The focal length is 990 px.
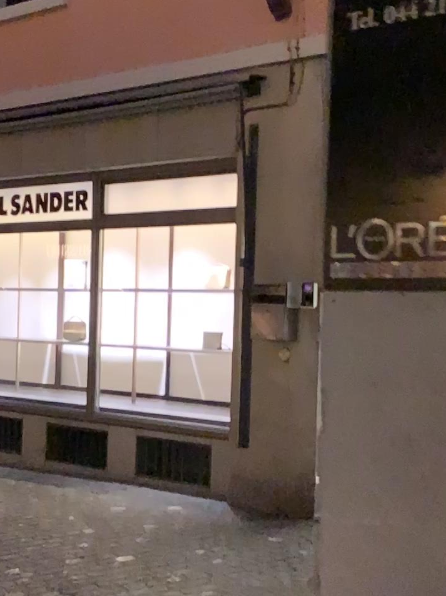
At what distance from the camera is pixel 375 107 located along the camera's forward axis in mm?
1481

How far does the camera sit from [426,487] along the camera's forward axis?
142 cm

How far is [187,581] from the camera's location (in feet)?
16.3

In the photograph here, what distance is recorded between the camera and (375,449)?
1.47 metres

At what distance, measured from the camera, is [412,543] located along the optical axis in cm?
143

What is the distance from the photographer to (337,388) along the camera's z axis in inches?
59.3

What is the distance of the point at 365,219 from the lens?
148 cm

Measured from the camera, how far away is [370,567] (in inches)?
57.7
